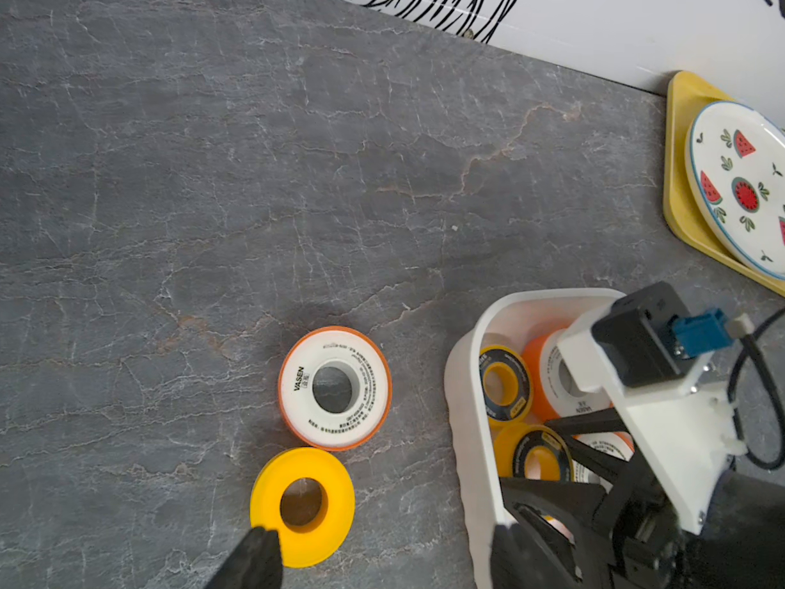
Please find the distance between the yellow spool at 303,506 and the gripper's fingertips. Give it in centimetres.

about 18.5 cm

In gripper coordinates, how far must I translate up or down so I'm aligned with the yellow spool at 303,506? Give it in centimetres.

down: 13.4 cm

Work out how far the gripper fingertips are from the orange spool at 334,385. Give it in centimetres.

about 19.7 cm

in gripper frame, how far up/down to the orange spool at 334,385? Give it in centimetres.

down: 9.1 cm

